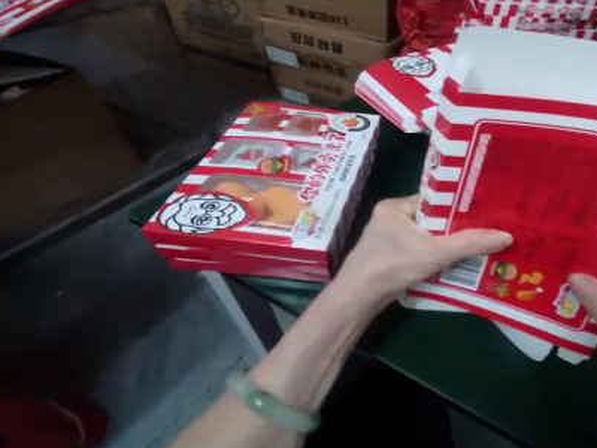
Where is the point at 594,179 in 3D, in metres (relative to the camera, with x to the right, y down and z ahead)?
(0.154, -0.029, 0.216)

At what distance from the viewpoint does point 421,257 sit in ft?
0.90

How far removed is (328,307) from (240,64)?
1.85 metres

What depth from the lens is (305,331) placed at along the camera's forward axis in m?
0.30

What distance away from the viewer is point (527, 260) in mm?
272

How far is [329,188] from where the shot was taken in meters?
0.37

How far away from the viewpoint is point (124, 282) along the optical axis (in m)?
1.40

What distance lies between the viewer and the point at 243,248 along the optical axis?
358 millimetres

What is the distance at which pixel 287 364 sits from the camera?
0.964ft

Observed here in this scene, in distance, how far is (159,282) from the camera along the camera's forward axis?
139.9cm

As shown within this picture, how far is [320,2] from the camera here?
1.38 metres

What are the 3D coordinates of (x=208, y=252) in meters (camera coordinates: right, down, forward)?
(-0.061, 0.025, 0.379)

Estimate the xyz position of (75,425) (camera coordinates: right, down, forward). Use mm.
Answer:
(-360, 448, 1025)
